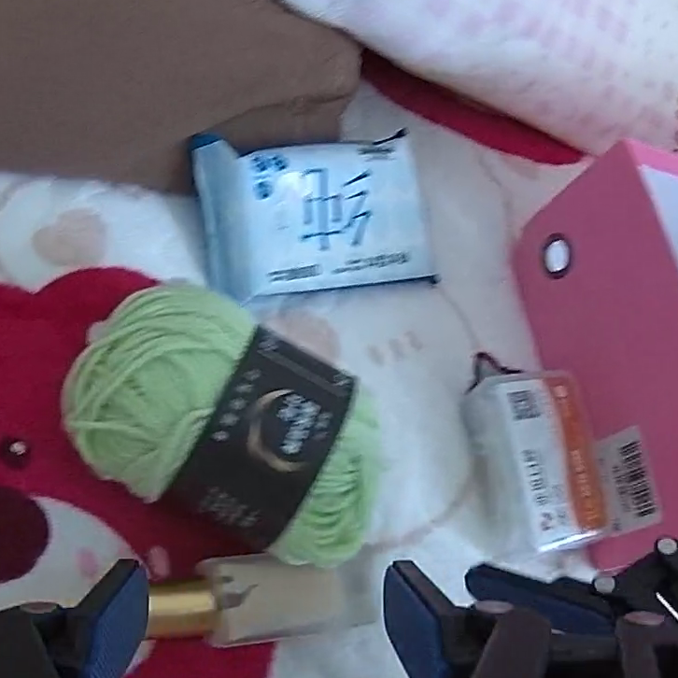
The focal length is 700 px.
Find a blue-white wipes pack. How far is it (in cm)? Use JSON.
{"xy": [302, 218], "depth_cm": 31.5}
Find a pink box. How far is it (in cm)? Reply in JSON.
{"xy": [655, 243], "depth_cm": 28.5}
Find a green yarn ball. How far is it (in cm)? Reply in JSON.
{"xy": [151, 374], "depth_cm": 23.0}
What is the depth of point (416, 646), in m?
0.119
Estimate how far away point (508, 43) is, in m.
0.310
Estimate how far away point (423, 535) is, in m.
0.313
